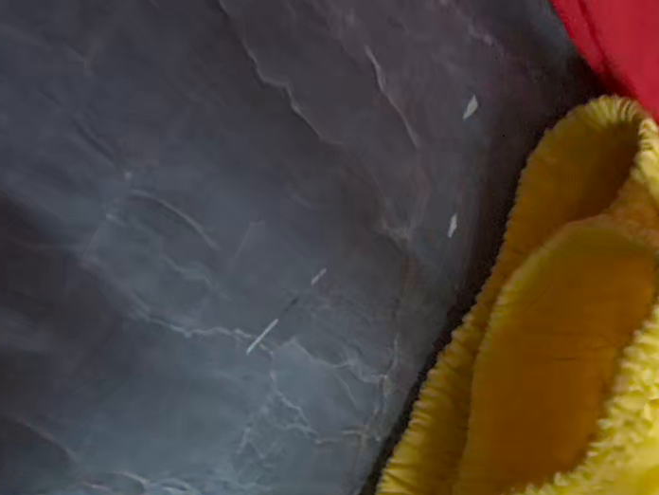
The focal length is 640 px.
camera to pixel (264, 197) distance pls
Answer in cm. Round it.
approx. 15 cm
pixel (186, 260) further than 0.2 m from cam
no
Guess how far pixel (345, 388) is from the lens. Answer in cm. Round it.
approx. 17 cm
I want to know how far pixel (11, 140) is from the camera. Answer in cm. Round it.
approx. 13 cm
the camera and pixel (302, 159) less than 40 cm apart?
yes
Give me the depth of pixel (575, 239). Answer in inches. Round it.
approx. 6 in
